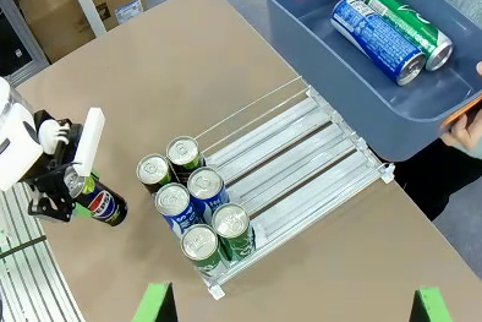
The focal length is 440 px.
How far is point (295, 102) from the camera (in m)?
0.862
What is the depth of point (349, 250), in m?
0.726
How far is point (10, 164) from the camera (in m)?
0.395
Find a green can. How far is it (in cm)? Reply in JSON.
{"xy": [409, 27], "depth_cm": 55.1}
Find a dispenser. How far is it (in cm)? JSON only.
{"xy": [297, 146], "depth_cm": 81.3}
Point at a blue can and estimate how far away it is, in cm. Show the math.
Position in the image: (374, 37)
Endpoints: (363, 55), (391, 23)
Size in pixels = √((391 - 363)² + (55 - 23)²) = 43 px
Actual size ≈ 5.7 cm
Distance = focal length × actual size / size in pixels = 440 × 5.7 / 43 = 58.3 cm
